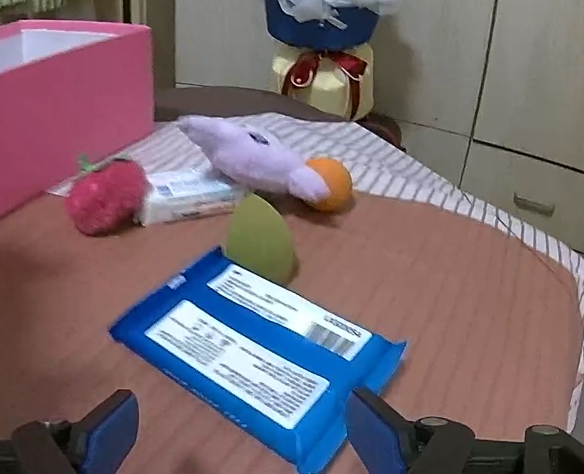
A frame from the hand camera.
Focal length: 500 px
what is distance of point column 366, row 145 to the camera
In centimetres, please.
56.4 cm.
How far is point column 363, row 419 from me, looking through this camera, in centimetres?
12.1 cm.
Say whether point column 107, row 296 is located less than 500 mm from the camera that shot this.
Yes.
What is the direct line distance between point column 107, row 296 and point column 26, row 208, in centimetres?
13.8 cm.
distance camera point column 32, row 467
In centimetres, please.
6.9 cm.
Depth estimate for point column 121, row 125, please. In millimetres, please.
450 mm.
